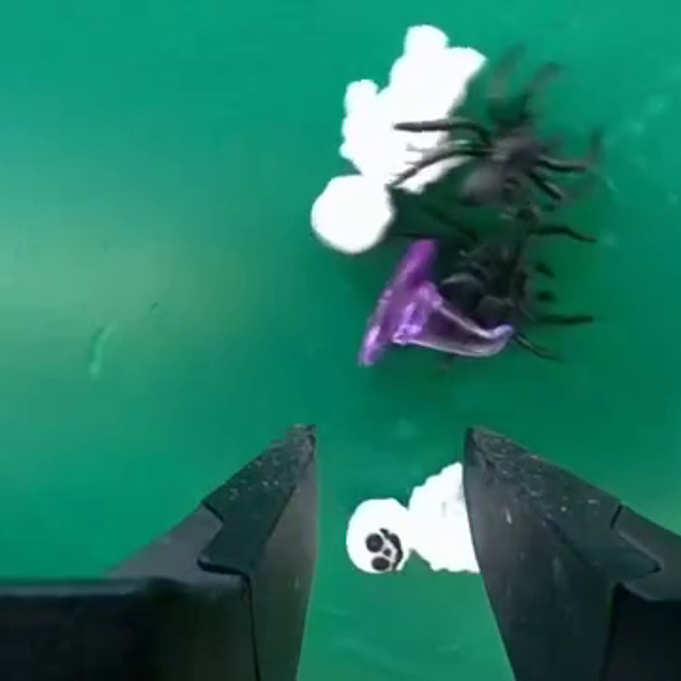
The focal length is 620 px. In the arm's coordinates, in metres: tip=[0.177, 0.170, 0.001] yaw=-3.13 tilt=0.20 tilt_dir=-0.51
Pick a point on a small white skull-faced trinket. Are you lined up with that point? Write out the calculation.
Small white skull-faced trinket: pixel (401, 540)
Going straight down, the gripper lands at: (397, 432)
Offset right in the picture ≈ 0.001 m
Offset up in the picture ≈ -0.024 m
Picture right, in the arm's axes = (cos(yaw), sin(yaw)) = (cos(-3.13), sin(-3.13)) = (-1.000, -0.012)
Picture up, in the arm's axes = (-sin(yaw), cos(yaw)) = (0.012, -1.000)
Move = offset right × picture right + offset up × picture up = 0.001 × (-1.000, -0.012) + (-0.024) × (0.012, -1.000) = (-0.001, 0.024) m
Goal = tip + move = (0.177, 0.170) + (-0.001, 0.024) = (0.176, 0.194) m
Length of the move = √((-0.001)² + 0.024²) = 0.024 m
Lined up (within 0.02 m)? 0.024 ≥ 0.02, so no
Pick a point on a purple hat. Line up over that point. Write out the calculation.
Purple hat: pixel (415, 326)
Going straight down, the gripper lands at: (397, 432)
Offset right in the picture ≈ 0.003 m
Offset up in the picture ≈ 0.023 m
Picture right, in the arm's axes = (cos(yaw), sin(yaw)) = (cos(-3.13), sin(-3.13)) = (-1.000, -0.012)
Picture up, in the arm's axes = (-sin(yaw), cos(yaw)) = (0.012, -1.000)
Move = offset right × picture right + offset up × picture up = 0.003 × (-1.000, -0.012) + 0.023 × (0.012, -1.000) = (-0.003, -0.023) m
Goal = tip + move = (0.177, 0.170) + (-0.003, -0.023) = (0.174, 0.147) m
Length of the move = √((-0.003)² + (-0.023)²) = 0.023 m
Already lined up (within 0.02 m)? 0.023 ≥ 0.02, so no
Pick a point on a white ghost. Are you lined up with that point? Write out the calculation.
White ghost: pixel (390, 140)
Going straight down, the gripper lands at: (397, 432)
Offset right in the picture ≈ -0.001 m
Offset up in the picture ≈ 0.053 m
Picture right, in the arm's axes = (cos(yaw), sin(yaw)) = (cos(-3.13), sin(-3.13)) = (-1.000, -0.012)
Picture up, in the arm's axes = (-sin(yaw), cos(yaw)) = (0.012, -1.000)
Move = offset right × picture right + offset up × picture up = -0.001 × (-1.000, -0.012) + 0.053 × (0.012, -1.000) = (0.002, -0.053) m
Goal = tip + move = (0.177, 0.170) + (0.002, -0.053) = (0.179, 0.117) m
Length of the move = √(0.002² + (-0.053)²) = 0.053 m
Lined up (within 0.02 m)? 0.053 ≥ 0.02, so no
